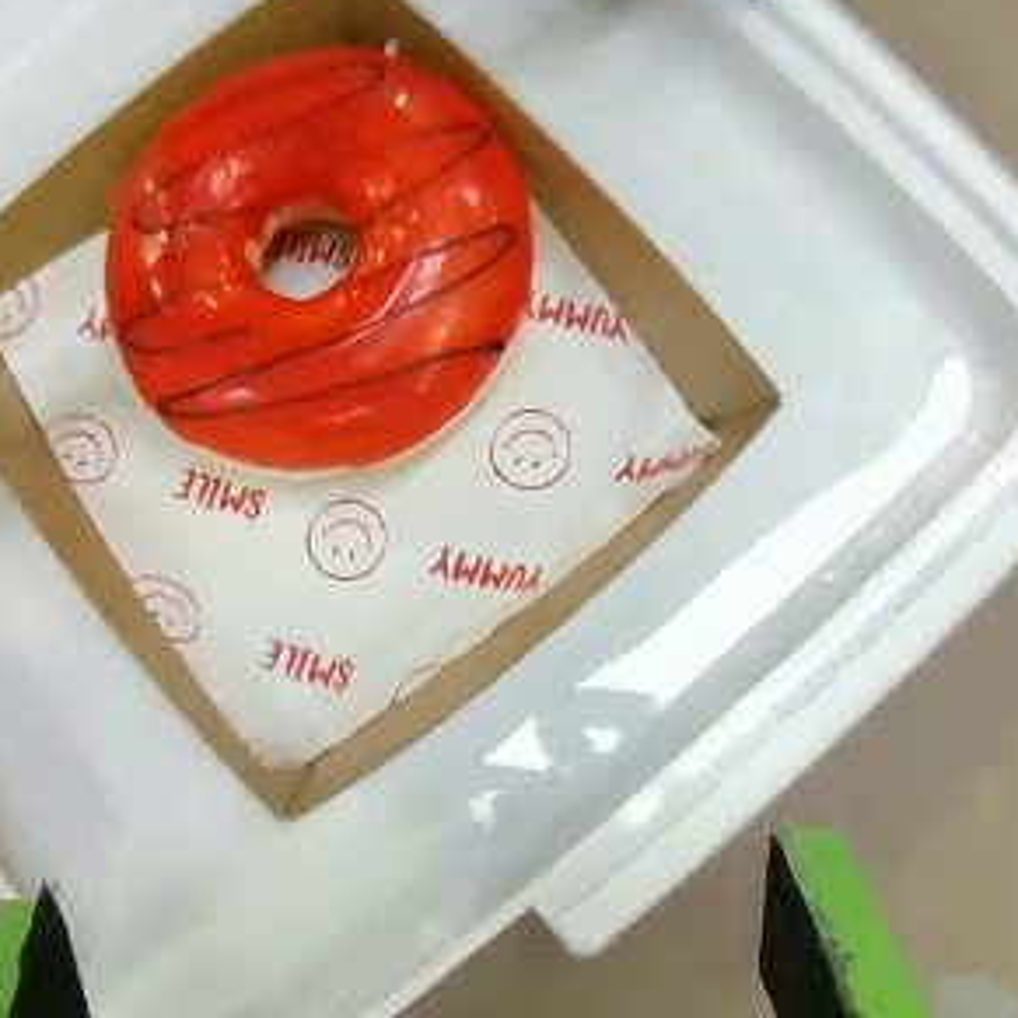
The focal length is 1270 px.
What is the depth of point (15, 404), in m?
0.282
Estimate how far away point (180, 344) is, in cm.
25.3
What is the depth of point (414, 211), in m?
0.249
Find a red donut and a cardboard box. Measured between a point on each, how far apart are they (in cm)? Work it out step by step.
Red donut: at (358, 138), depth: about 25.4 cm
Cardboard box: at (334, 5), depth: about 27.3 cm
Offset in the image plane: about 3.8 cm
Depth offset = 27.3 - 25.4 = 1.9 cm
Distance = sqrt(offset in the image plane^2 + depth offset^2) = sqrt(3.8^2 + 1.9^2) = 4.2 cm
